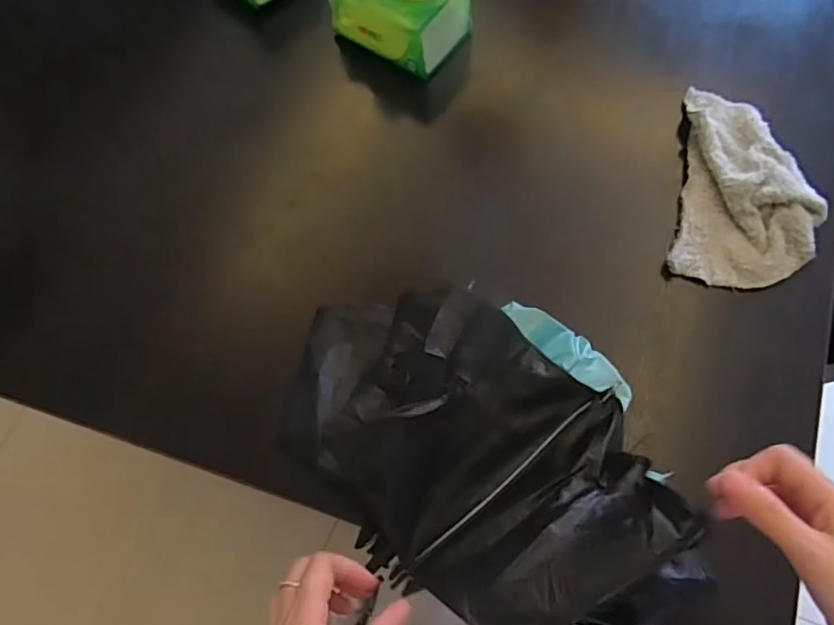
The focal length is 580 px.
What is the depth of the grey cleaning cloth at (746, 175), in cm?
56.7
